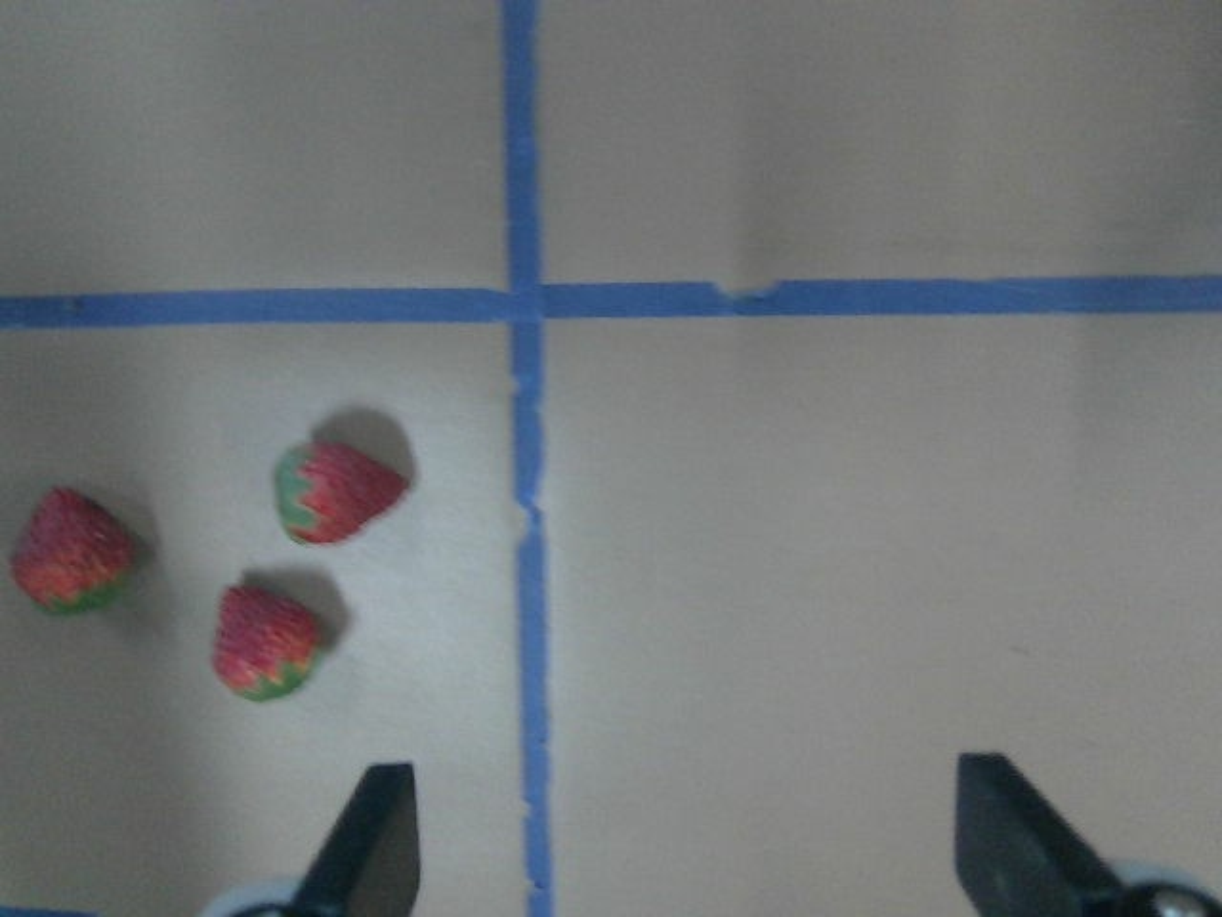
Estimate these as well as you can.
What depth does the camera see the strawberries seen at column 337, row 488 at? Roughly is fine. about 25 centimetres
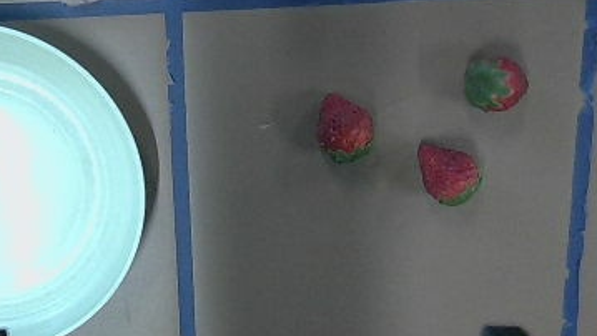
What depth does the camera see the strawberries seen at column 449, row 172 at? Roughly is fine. about 44 centimetres
